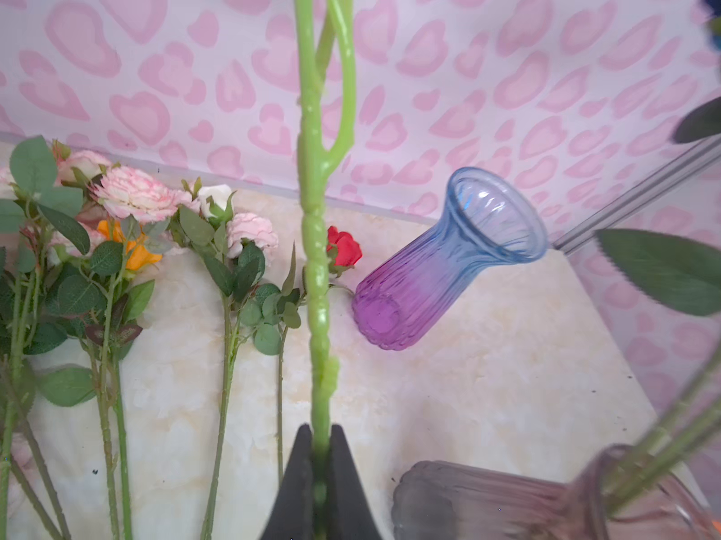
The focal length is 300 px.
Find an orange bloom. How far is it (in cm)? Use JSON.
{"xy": [141, 257], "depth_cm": 33.5}
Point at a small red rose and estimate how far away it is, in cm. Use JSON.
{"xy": [343, 240], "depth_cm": 42.6}
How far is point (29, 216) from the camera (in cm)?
28.9
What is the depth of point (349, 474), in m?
0.072
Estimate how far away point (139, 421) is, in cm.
28.9
